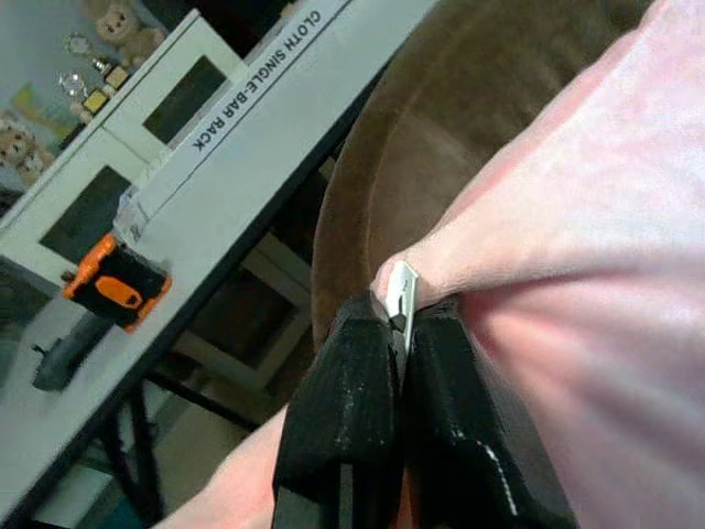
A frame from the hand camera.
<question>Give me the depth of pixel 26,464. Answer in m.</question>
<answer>0.498 m</answer>
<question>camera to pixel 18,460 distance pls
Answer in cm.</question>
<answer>52.3 cm</answer>
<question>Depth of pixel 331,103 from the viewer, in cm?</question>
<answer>50.7 cm</answer>
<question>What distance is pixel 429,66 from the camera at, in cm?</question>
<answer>45.6 cm</answer>
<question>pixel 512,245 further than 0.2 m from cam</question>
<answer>no</answer>
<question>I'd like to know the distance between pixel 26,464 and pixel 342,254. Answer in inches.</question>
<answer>16.6 in</answer>
